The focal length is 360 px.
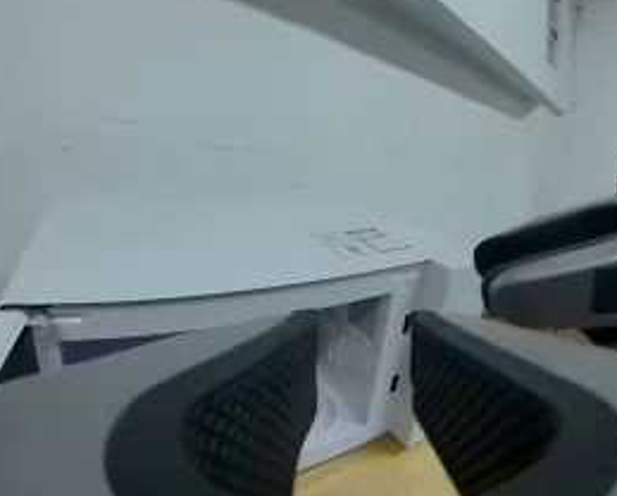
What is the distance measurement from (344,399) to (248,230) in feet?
0.802

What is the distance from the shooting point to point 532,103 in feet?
6.023

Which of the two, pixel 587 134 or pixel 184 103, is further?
pixel 587 134

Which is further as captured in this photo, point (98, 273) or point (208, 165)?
point (208, 165)

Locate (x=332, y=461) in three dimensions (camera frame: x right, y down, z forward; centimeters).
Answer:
(2.2, 26.0, 43.4)

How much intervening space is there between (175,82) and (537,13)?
71.04 inches

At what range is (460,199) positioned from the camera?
4.749ft

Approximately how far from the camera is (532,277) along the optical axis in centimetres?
12.8

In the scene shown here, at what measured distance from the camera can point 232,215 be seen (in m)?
0.440

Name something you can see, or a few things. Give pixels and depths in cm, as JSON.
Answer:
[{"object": "microwave", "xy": [227, 277], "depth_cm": 29.2}]

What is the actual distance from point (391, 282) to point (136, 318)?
226 mm

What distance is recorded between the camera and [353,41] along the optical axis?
2.602ft

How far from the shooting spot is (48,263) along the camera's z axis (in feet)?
0.849

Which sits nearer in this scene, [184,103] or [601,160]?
[184,103]

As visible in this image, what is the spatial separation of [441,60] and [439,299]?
1.062 meters

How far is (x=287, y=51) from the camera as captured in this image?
683 millimetres

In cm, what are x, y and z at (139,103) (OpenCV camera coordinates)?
(-28.6, -22.0, 54.3)

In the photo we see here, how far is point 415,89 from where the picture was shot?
1024 millimetres
